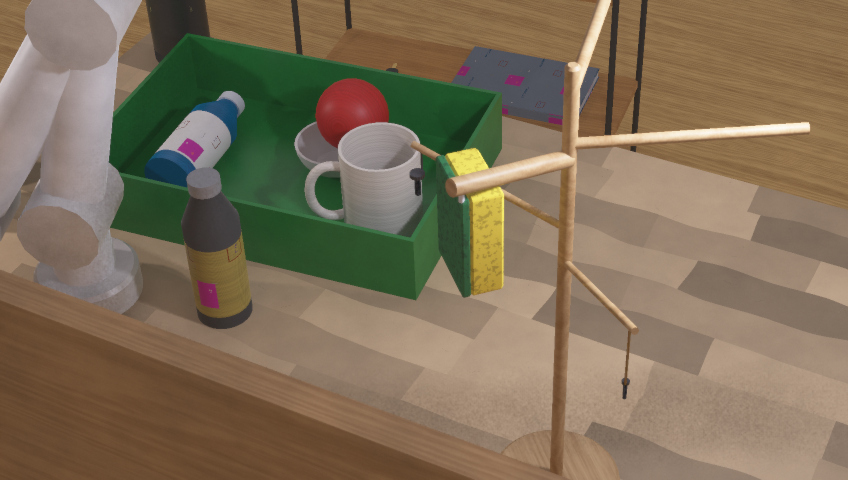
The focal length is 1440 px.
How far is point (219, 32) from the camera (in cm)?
349.3
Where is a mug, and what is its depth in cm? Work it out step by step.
Location: (374, 189)
Edges: (358, 225), (381, 122)
Size in the image = √((381 − 358)² + (225 − 122)²) = 106 px
True size ≈ 10.7 cm
Depth = focal length × true size ÷ size in the image = 1440 × 10.7 ÷ 106 = 145.4 cm
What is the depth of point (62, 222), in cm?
131.3
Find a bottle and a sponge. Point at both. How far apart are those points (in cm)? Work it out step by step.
Bottle: pixel (197, 140), depth ≈ 152.3 cm
Sponge: pixel (470, 227), depth ≈ 97.0 cm
Difference in the image plane ≈ 28.8 cm
Depth difference = 152.3 − 97.0 = 55.3 cm
Distance = √(difference in the image plane² + depth difference²) = √(28.8² + 55.3²) = 62.4 cm
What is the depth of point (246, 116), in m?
1.645
